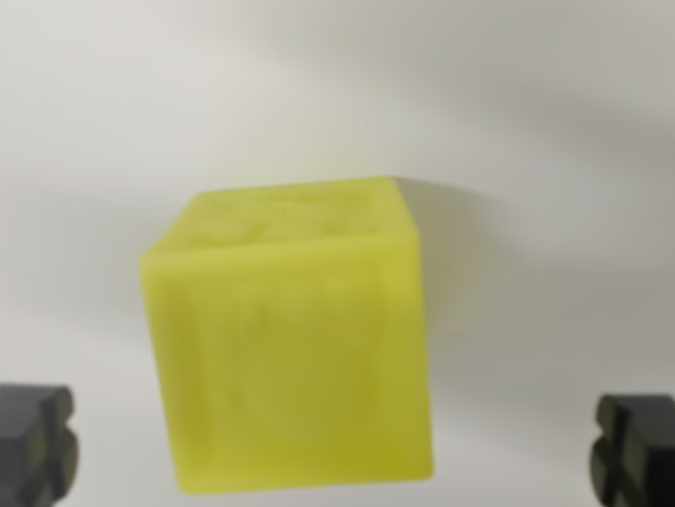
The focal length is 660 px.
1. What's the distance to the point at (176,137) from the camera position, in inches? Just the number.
6.6
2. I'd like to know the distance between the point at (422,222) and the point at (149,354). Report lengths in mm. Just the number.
84
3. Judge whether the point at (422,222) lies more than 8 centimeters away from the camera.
Yes
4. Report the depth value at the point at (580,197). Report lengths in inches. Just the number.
6.7
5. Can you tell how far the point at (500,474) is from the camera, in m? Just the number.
0.198
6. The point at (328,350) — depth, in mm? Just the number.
128
